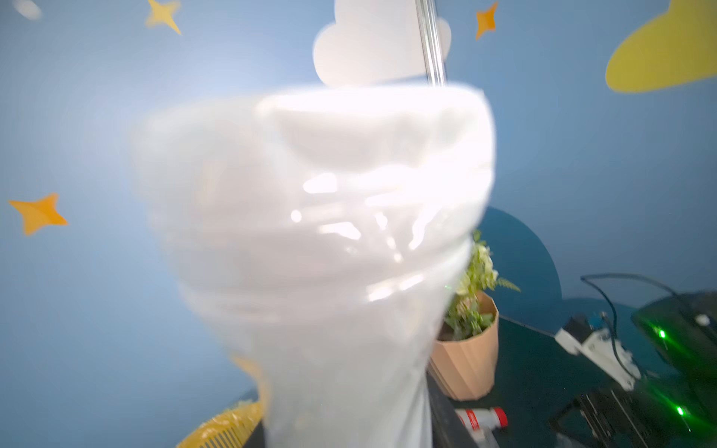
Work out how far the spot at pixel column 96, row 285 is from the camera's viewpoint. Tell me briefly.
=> The distance from the camera to the spot at pixel column 96, row 285 is 383 millimeters.
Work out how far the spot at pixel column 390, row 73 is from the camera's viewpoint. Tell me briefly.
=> The distance from the camera to the spot at pixel column 390, row 73 is 590 millimeters.
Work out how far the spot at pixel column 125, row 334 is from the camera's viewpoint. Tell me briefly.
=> The distance from the camera to the spot at pixel column 125, row 334 is 412 millimeters.
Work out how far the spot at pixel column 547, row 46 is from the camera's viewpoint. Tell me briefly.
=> The distance from the camera to the spot at pixel column 547, row 46 is 494 millimeters.
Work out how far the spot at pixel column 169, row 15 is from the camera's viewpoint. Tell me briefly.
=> The distance from the camera to the spot at pixel column 169, row 15 is 375 millimeters.
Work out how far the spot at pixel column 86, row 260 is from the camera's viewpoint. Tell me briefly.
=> The distance from the camera to the spot at pixel column 86, row 260 is 372 millimeters.
